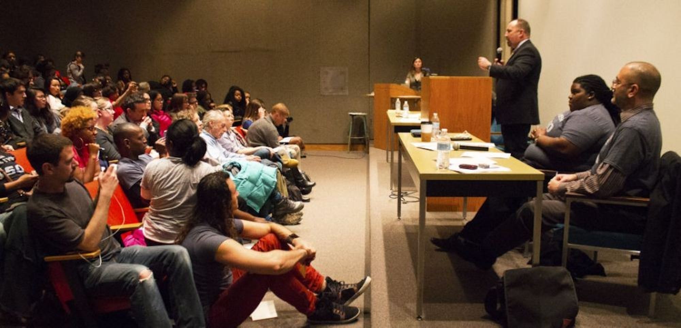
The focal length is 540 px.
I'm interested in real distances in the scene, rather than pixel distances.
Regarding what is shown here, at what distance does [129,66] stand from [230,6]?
7.11 feet

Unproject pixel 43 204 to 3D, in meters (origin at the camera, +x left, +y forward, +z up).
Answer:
(1.17, 2.15, -0.16)

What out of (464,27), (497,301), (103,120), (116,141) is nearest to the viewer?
(497,301)

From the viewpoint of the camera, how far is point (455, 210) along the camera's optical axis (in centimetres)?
457

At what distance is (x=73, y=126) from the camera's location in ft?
11.5

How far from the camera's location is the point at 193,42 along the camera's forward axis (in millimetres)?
9695

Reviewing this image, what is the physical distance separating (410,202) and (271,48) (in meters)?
5.56

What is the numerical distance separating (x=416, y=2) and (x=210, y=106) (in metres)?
3.93

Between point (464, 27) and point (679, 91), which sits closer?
point (679, 91)

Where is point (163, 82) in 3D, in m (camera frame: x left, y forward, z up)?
(2.99, 9.21, 1.37)

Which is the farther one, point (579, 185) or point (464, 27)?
point (464, 27)

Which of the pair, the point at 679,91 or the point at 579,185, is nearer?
the point at 579,185

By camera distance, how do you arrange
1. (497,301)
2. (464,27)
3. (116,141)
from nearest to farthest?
1. (497,301)
2. (116,141)
3. (464,27)

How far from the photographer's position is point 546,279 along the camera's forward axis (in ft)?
8.16

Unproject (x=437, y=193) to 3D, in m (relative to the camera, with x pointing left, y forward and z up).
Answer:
(-0.46, 2.56, -0.14)

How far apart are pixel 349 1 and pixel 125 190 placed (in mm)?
6933

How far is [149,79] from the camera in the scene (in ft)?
32.4

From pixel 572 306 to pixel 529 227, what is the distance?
47 cm

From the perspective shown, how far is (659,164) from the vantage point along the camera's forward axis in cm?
265

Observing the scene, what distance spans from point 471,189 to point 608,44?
2793 mm

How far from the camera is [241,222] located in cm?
275

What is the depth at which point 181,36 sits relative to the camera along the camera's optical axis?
968cm

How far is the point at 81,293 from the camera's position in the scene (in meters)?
2.23
